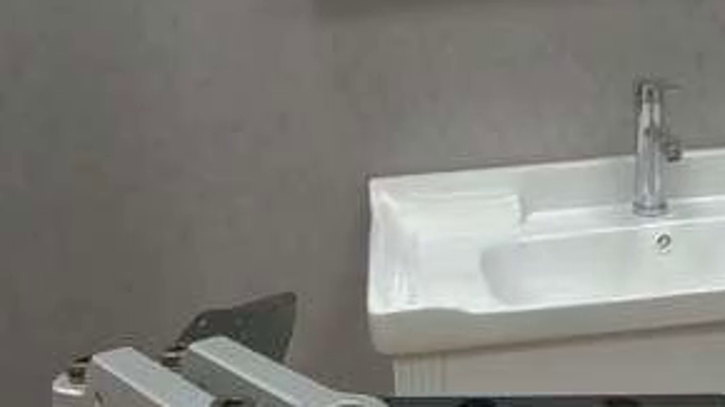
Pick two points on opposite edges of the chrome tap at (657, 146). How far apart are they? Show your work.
Physical span: about 19.2 cm
Edge pixels: (656, 216), (659, 81)
Span in pixels = sqrt((659 - 656)^2 + (216 - 81)^2) = 135 px
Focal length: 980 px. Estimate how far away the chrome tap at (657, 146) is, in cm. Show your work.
Depth = focal length * physical span / span in pixels = 980 * 19.2 / 135 = 139.4 cm
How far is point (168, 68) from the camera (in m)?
1.362
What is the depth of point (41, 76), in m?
1.348
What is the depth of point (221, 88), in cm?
137.1
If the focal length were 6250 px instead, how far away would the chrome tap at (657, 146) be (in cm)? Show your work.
Depth = focal length * physical span / span in pixels = 6250 * 19.2 / 135 = 888.9 cm
